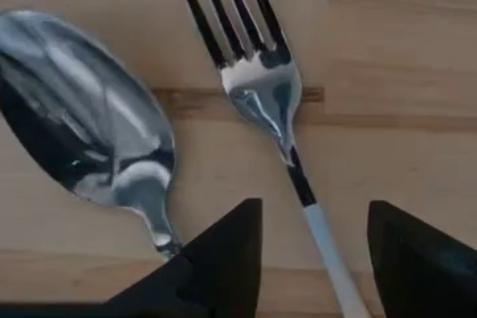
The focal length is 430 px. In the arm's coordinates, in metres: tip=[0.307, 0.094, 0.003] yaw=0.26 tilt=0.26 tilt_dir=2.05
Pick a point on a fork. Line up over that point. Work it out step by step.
Fork: pixel (269, 100)
Going straight down, the gripper lands at: (320, 211)
Offset right in the image: about -0.013 m
Offset up in the image: about 0.031 m
Image right, in the arm's axes = (cos(yaw), sin(yaw)) = (cos(0.26), sin(0.26)) = (0.966, 0.257)
Image up, in the arm's axes = (-sin(yaw), cos(yaw)) = (-0.257, 0.966)
Move = offset right * image right + offset up * image up = -0.013 * (0.966, 0.257) + 0.031 * (-0.257, 0.966) = (-0.021, 0.027) m
New position = tip + move = (0.307, 0.094) + (-0.021, 0.027) = (0.286, 0.121) m
Length of the move = sqrt((-0.021)^2 + 0.027^2) = 0.034 m
Lined up to begin with (within 0.02 m)? 0.034 >= 0.02, so no
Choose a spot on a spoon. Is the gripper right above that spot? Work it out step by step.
Spoon: pixel (88, 126)
Going straight down, the gripper lands at: (320, 211)
Offset right in the image: about -0.060 m
Offset up in the image: about 0.025 m
Image right, in the arm's axes = (cos(yaw), sin(yaw)) = (cos(0.26), sin(0.26)) = (0.966, 0.257)
Image up, in the arm's axes = (-sin(yaw), cos(yaw)) = (-0.257, 0.966)
Move = offset right * image right + offset up * image up = -0.060 * (0.966, 0.257) + 0.025 * (-0.257, 0.966) = (-0.064, 0.009) m
New position = tip + move = (0.307, 0.094) + (-0.064, 0.009) = (0.243, 0.103) m
Length of the move = sqrt((-0.064)^2 + 0.009^2) = 0.065 m
Lined up (within 0.02 m)? 0.065 >= 0.02, so no
